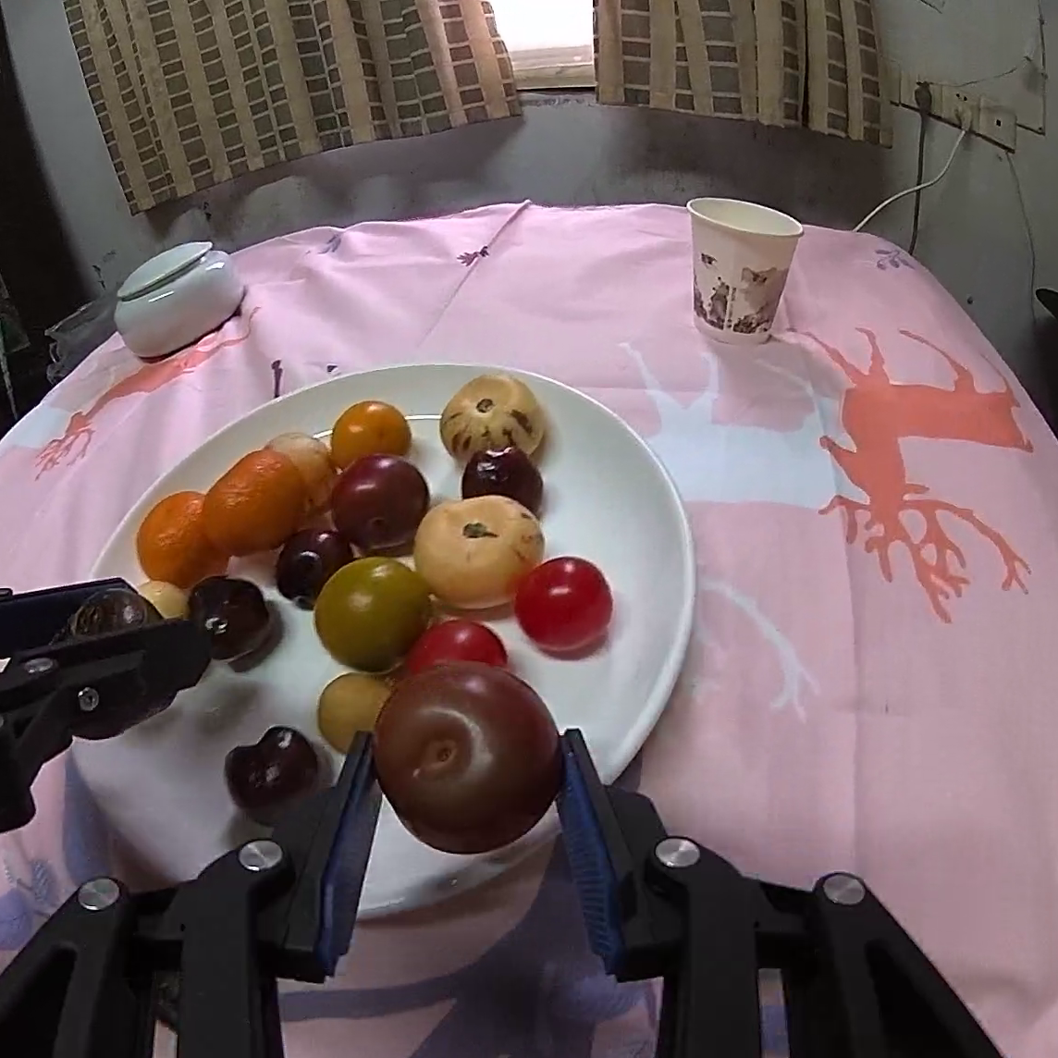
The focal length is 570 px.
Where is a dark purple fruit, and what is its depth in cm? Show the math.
Location: (497, 473)
Endpoints: (466, 467), (542, 484)
Apparent size = sqrt((542 - 466)^2 + (484 - 467)^2) = 78 px
Physical size: about 3.1 cm
Distance from the camera = focal length * physical size / apparent size = 570 * 3.1 / 78 = 22.7 cm
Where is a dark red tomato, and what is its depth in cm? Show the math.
Location: (563, 602)
Endpoints: (552, 559), (575, 652)
Apparent size = sqrt((575 - 552)^2 + (652 - 559)^2) = 96 px
Physical size: about 3.1 cm
Distance from the camera = focal length * physical size / apparent size = 570 * 3.1 / 96 = 18.4 cm
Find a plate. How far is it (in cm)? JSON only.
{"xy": [615, 510], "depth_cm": 21.4}
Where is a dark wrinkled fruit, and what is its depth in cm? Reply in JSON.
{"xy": [312, 556], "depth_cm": 21.1}
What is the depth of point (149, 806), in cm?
16.8
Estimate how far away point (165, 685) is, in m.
0.127
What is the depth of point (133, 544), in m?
0.243
